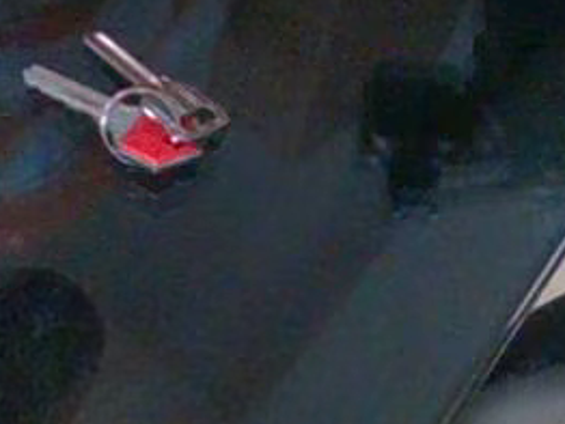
The spot at <214, 179>: less than 48 centimetres from camera?
Answer: Yes.
The spot at <212, 44>: less than 48 centimetres from camera?
Answer: Yes.
The spot at <557, 106>: less than 50 centimetres from camera?
Answer: Yes.
The spot at <108, 106>: less than 30 centimetres from camera?
Answer: Yes.
The spot at <335, 285>: less than 30 centimetres from camera?
Answer: Yes.
The spot at <128, 1>: less than 50 centimetres from camera?
Answer: Yes.
What depth does the camera see the spot at <242, 237> at?
Answer: About 21.3 centimetres.
How far is the spot at <212, 44> from the spot at <557, 106>?
Answer: About 9.6 centimetres.
